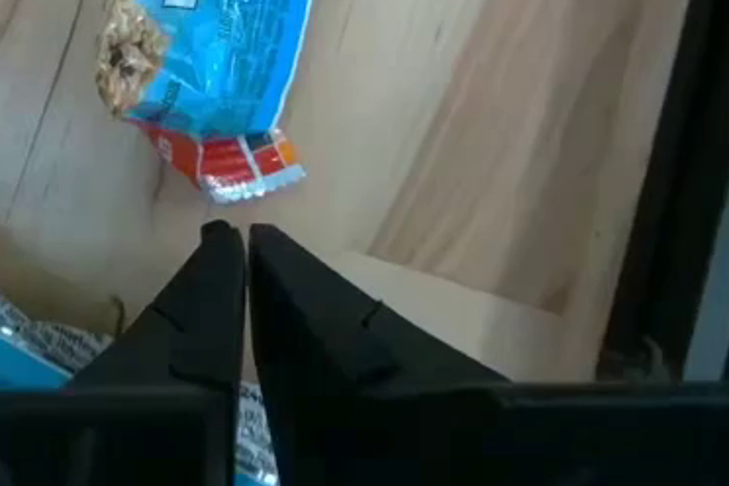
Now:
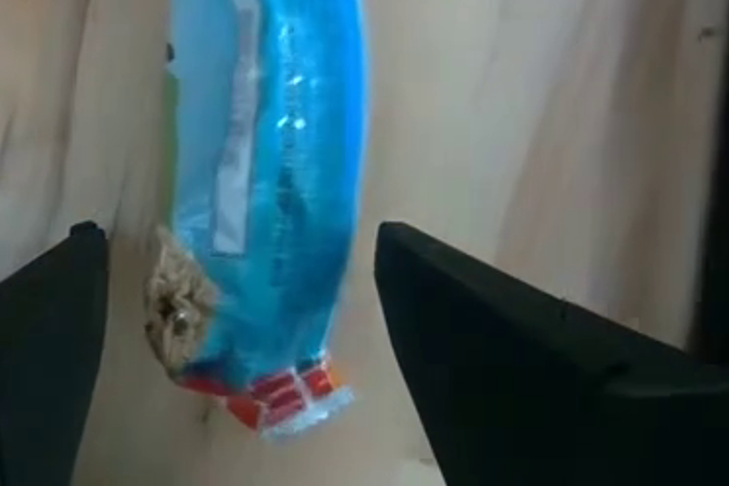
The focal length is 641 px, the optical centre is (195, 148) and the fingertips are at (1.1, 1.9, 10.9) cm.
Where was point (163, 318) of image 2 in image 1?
[112, 66]
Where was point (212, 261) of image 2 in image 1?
[163, 13]
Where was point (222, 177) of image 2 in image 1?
out of view
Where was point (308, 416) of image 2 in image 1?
[255, 187]
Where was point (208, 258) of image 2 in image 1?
[160, 11]
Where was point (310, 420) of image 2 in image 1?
[257, 190]
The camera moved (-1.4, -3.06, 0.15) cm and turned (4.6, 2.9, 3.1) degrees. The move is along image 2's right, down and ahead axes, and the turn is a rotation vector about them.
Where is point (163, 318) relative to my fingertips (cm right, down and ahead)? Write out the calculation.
Same point in image 1: (112, 66)
Lens distortion: small
With the camera's turn undone = (112, 66) rotated by (-4.6, -2.9, -3.1) degrees = (76, 123)
Parallax in y = 123 − 318 = -195 px
Pixels from centre = 123 − 148 = -25 px
Depth = (focal length × move down − pixels from centre × move ahead) / parallax = (641 × (-3.06) − (-25) × 0.15) / (-195) = (-1961.46 − (-3.75)) / (-195) = -1957.71 / (-195) = 10.0 cm
Right of the camera = (x − centre x) × depth / focal length = (163 − 195) × 10.0 / 641 = -0.5 cm
Down from the camera = (y − centre y) × depth / focal length = (318 − 148) × 10.0 / 641 = 2.7 cm
From the fingertips = (right, down, depth) − fingertips = (-0.5, 2.7, 10.0) − (1.1, 1.9, 10.9) = (-1.6, 0.8, -0.9) cm
Is that point where the fingertips would close? yes
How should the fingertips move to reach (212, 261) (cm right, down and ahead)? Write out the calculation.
Same point in image 1: (163, 13)
Lens distortion: small
With the camera's turn undone = (163, 13) rotated by (-4.6, -2.9, -3.1) degrees = (125, 68)
Parallax in y = 68 − 261 = -193 px
Pixels from centre = 68 − 148 = -80 px
Depth = (focal length × move down − pixels from centre × move ahead) / parallax = (641 × (-3.06) − (-80) × 0.15) / (-193) = (-1961.46 − (-12)) / (-193) = -1949.46 / (-193) = 10.1 cm
Right of the camera = (x − centre x) × depth / focal length = (212 − 195) × 10.1 / 641 = 0.3 cm
Down from the camera = (y − centre y) × depth / focal length = (261 − 148) × 10.1 / 641 = 1.8 cm
From the fingertips = (right, down, depth) − fingertips = (0.3, 1.8, 10.1) − (1.1, 1.9, 10.9) = (-0.8, -0.1, -0.8) cm
Is that point where the fingertips would close? yes
